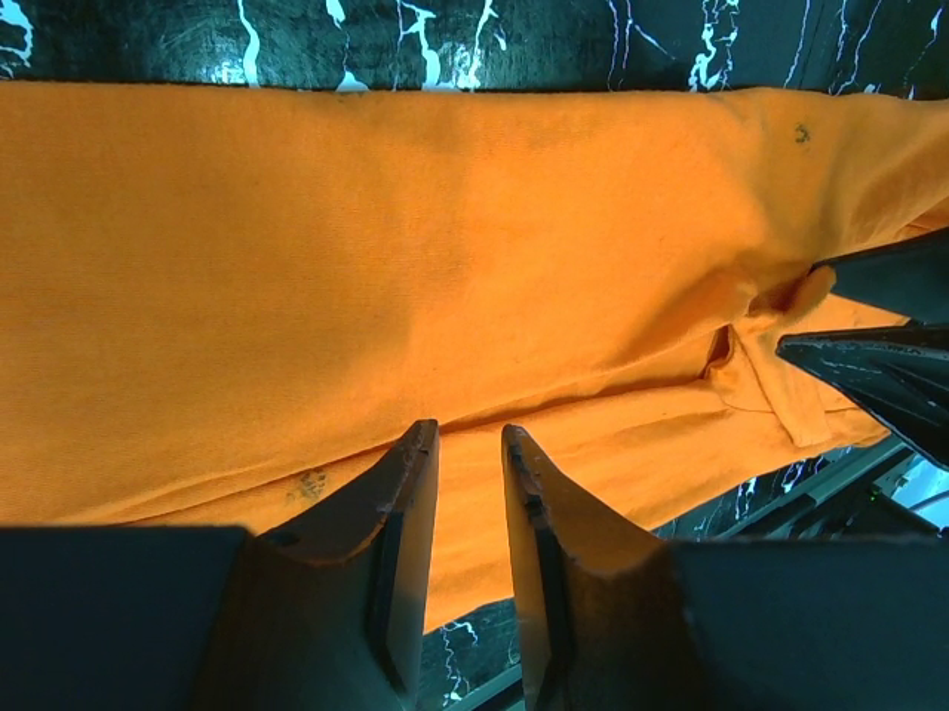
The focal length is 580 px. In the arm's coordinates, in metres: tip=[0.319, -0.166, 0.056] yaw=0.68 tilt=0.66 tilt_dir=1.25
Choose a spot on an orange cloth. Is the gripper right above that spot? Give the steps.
Orange cloth: at (255, 280)
Going straight down, the gripper lands at: (400, 369)
Gap right in the image: about -0.038 m
Gap up in the image: about 0.037 m
Image right, in the arm's axes = (cos(yaw), sin(yaw)) = (cos(0.68), sin(0.68)) = (0.778, 0.629)
Image up, in the arm's axes = (-sin(yaw), cos(yaw)) = (-0.629, 0.778)
Move = gap right * image right + gap up * image up = -0.038 * (0.778, 0.629) + 0.037 * (-0.629, 0.778) = (-0.053, 0.005) m
Goal = tip + move = (0.319, -0.166) + (-0.053, 0.005) = (0.266, -0.161) m
Length of the move = sqrt((-0.053)^2 + 0.005^2) = 0.053 m
Lined up (within 0.02 m)? 0.053 >= 0.02, so no
